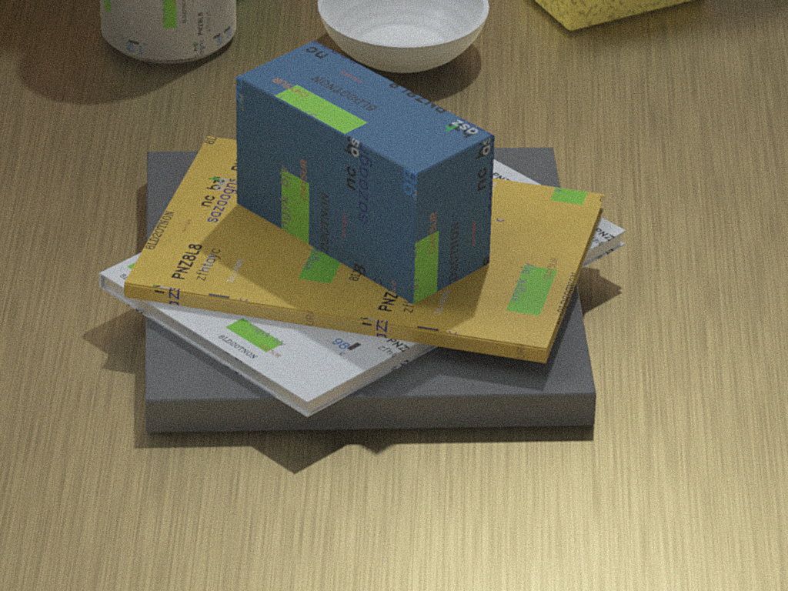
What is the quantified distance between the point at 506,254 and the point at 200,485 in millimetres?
235

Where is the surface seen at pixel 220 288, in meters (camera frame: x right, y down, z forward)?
(-0.095, -0.004, 1.951)

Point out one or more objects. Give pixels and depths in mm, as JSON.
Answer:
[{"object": "bowl", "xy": [403, 30], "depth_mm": 2269}]

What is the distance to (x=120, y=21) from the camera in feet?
7.296

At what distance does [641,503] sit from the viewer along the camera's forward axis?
6.114 feet

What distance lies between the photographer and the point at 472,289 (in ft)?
6.414

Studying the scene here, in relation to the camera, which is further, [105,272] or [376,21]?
[376,21]

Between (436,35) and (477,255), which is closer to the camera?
(477,255)

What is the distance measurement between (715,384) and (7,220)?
43.1 cm

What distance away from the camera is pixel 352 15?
7.428 feet

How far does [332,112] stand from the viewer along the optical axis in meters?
1.945

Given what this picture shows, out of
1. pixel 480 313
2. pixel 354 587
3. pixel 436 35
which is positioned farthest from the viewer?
pixel 436 35

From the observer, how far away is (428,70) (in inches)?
87.99

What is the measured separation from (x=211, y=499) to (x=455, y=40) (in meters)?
0.450

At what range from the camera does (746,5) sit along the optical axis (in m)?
2.313

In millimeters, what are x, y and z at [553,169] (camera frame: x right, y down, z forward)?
(94, -74, 2098)

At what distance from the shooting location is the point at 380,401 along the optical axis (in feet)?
6.245

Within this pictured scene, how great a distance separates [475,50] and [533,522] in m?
0.492
